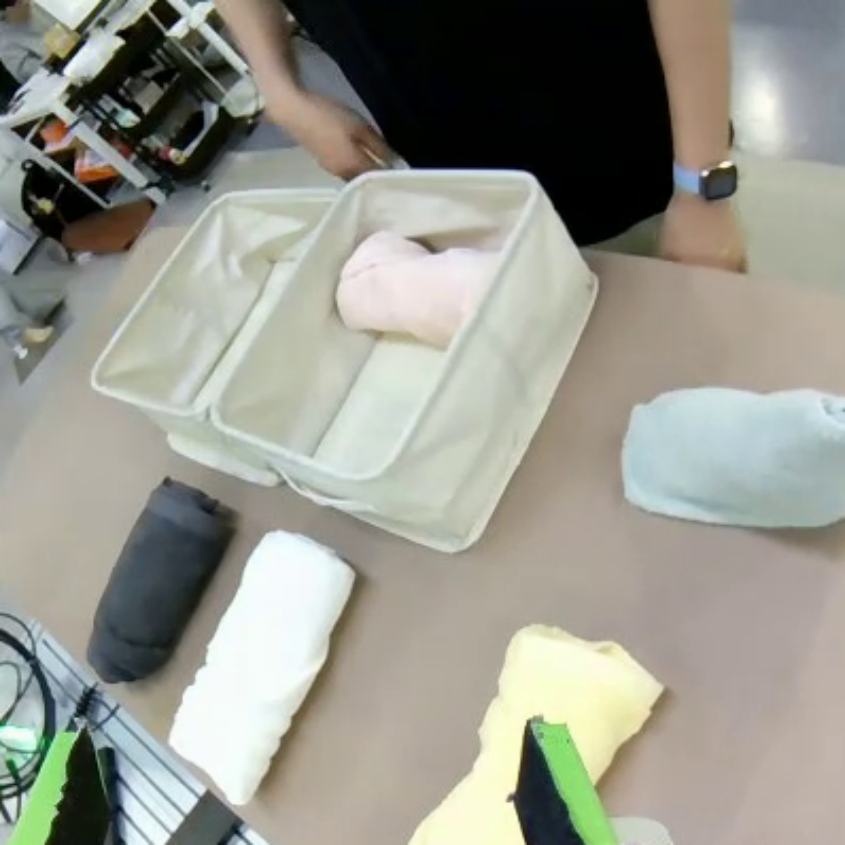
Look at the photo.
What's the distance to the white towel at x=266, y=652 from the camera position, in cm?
It's about 60.8 cm away.

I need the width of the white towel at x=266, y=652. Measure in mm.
The white towel at x=266, y=652: about 91 mm.

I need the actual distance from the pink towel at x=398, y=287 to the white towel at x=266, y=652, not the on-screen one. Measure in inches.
Looks like 12.5 in.

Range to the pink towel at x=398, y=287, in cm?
That's 62.0 cm.

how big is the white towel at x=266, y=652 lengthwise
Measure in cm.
Roughly 20.7 cm.

